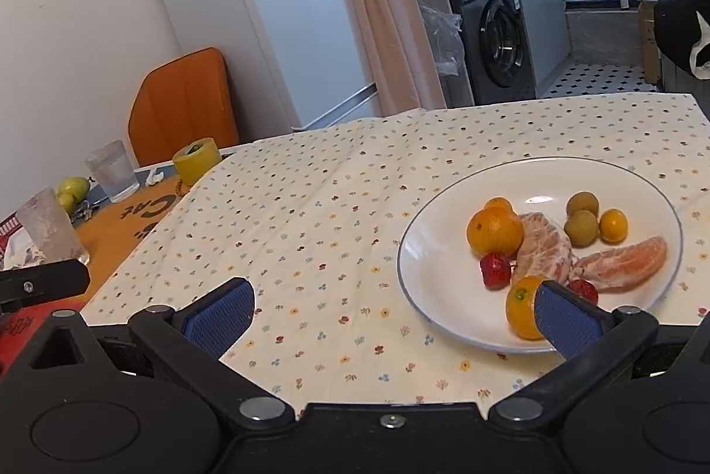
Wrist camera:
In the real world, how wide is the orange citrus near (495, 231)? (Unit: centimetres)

4.3 centimetres

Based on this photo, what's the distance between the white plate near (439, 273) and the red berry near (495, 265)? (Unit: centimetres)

4.5 centimetres

